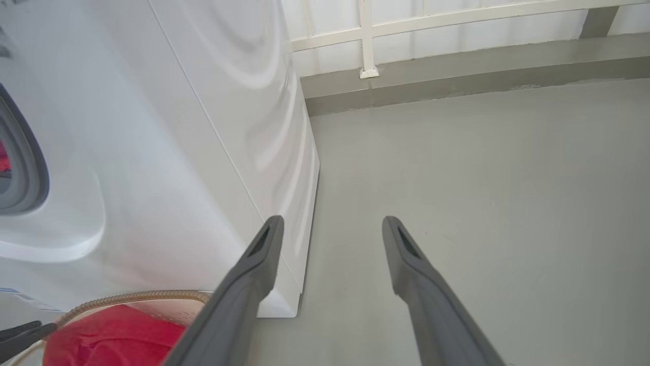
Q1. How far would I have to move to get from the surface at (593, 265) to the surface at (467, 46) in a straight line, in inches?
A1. Around 35.0in.

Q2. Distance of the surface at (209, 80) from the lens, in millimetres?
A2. Around 220mm.

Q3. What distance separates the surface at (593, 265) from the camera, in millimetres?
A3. Around 395mm.

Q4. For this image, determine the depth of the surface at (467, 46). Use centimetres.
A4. Around 96.4cm.

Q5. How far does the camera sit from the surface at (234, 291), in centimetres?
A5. Around 6.8cm.

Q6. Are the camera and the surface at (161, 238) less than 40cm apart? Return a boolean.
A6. True

